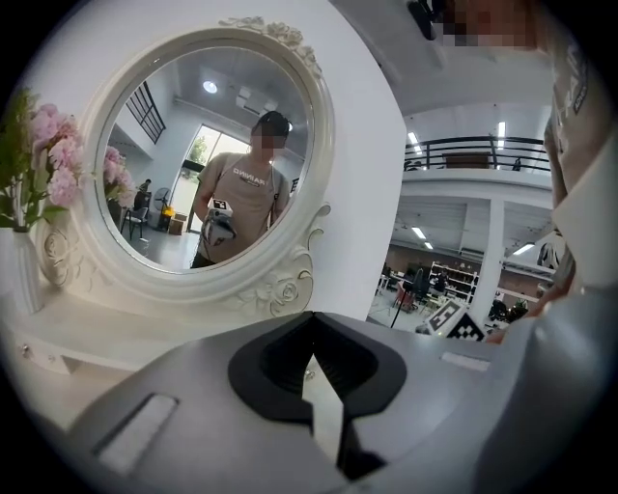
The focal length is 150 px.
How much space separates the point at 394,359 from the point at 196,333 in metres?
0.329

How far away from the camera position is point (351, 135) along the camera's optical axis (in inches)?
15.82

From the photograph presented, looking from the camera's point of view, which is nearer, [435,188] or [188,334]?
[188,334]

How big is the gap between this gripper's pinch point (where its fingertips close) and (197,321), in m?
0.280

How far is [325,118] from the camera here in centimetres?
29.4

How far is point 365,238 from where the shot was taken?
0.572 metres

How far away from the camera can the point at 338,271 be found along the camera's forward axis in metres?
0.490

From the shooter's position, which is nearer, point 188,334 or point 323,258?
point 188,334

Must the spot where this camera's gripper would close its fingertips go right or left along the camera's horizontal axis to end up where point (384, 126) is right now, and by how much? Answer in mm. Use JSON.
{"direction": "right", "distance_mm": 353}

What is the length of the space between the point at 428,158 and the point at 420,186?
802mm

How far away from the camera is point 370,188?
1.733 ft

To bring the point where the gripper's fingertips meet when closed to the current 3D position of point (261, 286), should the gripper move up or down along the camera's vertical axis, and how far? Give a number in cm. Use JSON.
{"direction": "down", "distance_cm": 3.7}

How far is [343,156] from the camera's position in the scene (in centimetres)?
39.7

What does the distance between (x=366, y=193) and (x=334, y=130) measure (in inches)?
10.52

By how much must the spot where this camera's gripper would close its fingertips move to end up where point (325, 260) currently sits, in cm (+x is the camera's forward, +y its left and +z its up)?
(32.6, -3.9, 0.4)

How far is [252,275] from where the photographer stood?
272 mm

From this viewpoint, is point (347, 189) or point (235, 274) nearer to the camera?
point (235, 274)

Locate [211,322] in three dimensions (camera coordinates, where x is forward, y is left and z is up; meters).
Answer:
(0.245, 0.202, -0.161)

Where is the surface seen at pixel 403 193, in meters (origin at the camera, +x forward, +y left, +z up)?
(2.488, -1.813, 1.006)

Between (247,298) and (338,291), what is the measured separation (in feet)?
1.097

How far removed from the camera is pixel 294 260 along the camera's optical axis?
33.2 cm

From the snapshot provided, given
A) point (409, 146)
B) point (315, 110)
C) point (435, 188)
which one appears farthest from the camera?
point (409, 146)

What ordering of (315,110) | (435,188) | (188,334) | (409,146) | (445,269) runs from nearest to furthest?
(188,334) < (315,110) < (435,188) < (409,146) < (445,269)

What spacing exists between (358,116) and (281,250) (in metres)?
0.543

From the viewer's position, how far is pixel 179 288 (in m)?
0.197

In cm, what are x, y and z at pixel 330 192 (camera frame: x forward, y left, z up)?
(39.1, -5.7, 14.6)

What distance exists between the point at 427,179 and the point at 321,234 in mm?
2888
